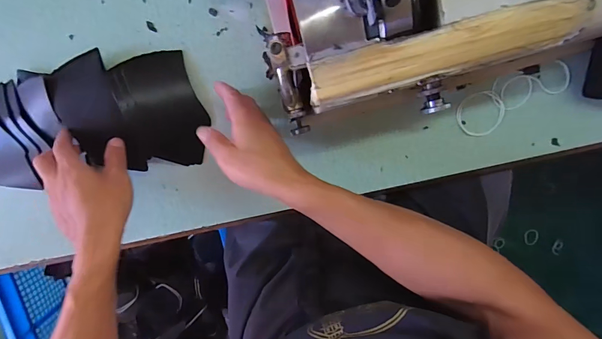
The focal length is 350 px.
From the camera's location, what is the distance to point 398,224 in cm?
32.8

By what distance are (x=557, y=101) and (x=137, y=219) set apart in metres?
0.582

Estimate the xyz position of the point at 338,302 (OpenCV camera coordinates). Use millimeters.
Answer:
(41, 146, 382)

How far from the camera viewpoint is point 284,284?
44.6cm

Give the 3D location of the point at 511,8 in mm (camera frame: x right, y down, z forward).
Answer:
(180, -137, 313)

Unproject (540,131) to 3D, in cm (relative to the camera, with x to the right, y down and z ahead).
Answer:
(32.1, -5.0, 48.2)

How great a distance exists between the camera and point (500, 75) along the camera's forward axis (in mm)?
465

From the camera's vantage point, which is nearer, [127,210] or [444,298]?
[444,298]

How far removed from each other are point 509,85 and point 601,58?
0.109 metres

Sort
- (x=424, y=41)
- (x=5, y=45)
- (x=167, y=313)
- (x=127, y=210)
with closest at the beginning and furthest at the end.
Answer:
1. (x=424, y=41)
2. (x=127, y=210)
3. (x=5, y=45)
4. (x=167, y=313)

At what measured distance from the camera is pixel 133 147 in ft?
1.443

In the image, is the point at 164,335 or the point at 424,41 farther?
the point at 164,335

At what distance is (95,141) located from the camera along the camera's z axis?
428mm

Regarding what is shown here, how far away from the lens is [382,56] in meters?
0.316

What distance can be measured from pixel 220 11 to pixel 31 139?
28.6 cm

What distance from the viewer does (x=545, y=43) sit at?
0.335 meters

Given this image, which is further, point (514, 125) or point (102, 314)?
point (514, 125)

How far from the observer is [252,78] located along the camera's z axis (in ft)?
1.491

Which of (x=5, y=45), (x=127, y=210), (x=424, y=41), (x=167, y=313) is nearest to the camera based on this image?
(x=424, y=41)

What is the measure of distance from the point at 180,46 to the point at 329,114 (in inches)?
8.06

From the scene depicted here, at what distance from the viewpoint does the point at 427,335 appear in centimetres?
27.7

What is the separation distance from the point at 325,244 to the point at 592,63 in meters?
0.411

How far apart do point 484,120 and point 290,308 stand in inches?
13.79
